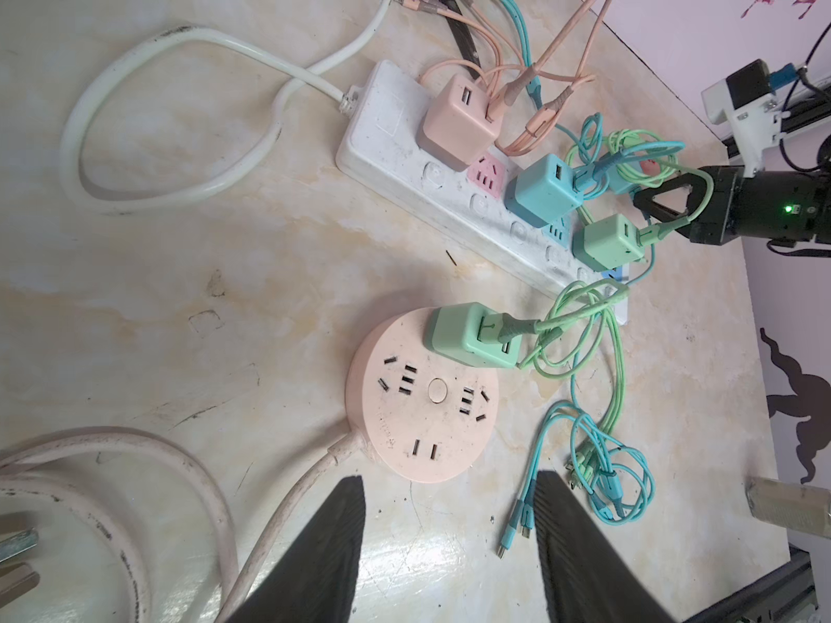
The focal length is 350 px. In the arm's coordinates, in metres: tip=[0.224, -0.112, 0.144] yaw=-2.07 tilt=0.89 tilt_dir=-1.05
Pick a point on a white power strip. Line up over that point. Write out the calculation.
White power strip: pixel (380, 157)
Going straight down, the gripper lands at: (328, 446)
Offset right in the picture ≈ 0.015 m
Offset up in the picture ≈ 0.164 m
Picture right, in the arm's axes = (cos(yaw), sin(yaw)) = (cos(-2.07), sin(-2.07)) = (-0.479, -0.878)
Picture up, in the arm's axes = (-sin(yaw), cos(yaw)) = (0.878, -0.479)
Move = offset right × picture right + offset up × picture up = 0.015 × (-0.479, -0.878) + 0.164 × (0.878, -0.479) = (0.137, -0.092) m
Goal = tip + move = (0.224, -0.112) + (0.137, -0.092) = (0.361, -0.204) m
Length of the move = √(0.137² + (-0.092)²) = 0.165 m
Lined up already (within 0.02 m)? 0.165 ≥ 0.02, so no
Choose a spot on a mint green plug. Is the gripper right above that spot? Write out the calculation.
Mint green plug: pixel (453, 340)
Going straight down, the gripper lands at: (328, 446)
Offset right in the picture ≈ 0.051 m
Offset up in the picture ≈ 0.053 m
Picture right, in the arm's axes = (cos(yaw), sin(yaw)) = (cos(-2.07), sin(-2.07)) = (-0.479, -0.878)
Picture up, in the arm's axes = (-sin(yaw), cos(yaw)) = (0.878, -0.479)
Move = offset right × picture right + offset up × picture up = 0.051 × (-0.479, -0.878) + 0.053 × (0.878, -0.479) = (0.022, -0.070) m
Goal = tip + move = (0.224, -0.112) + (0.022, -0.070) = (0.246, -0.182) m
Length of the move = √(0.022² + (-0.070)²) = 0.073 m
Lined up (within 0.02 m)? 0.073 ≥ 0.02, so no
